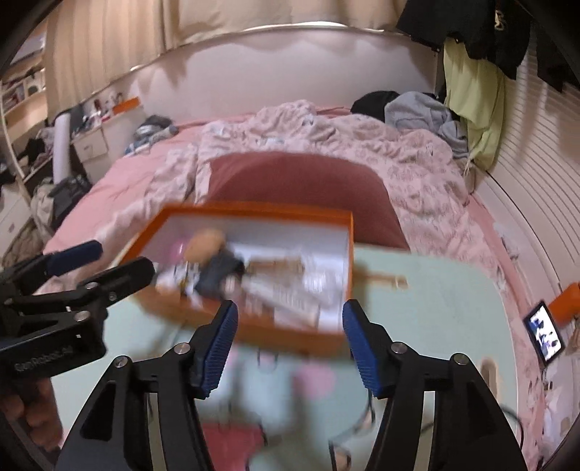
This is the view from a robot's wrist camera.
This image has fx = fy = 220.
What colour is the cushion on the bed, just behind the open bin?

The cushion is a brownish maroon.

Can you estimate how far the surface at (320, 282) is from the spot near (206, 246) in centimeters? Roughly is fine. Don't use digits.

thirteen centimetres

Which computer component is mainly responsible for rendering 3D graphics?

The graphics card (GPU)

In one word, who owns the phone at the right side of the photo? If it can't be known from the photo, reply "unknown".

Unknown

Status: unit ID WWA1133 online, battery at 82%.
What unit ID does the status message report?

WWA1133

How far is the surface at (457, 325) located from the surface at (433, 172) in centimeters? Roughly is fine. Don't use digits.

fifty-eight centimetres

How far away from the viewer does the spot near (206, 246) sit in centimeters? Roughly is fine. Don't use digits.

twenty-four centimetres

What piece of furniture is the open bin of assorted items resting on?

A table

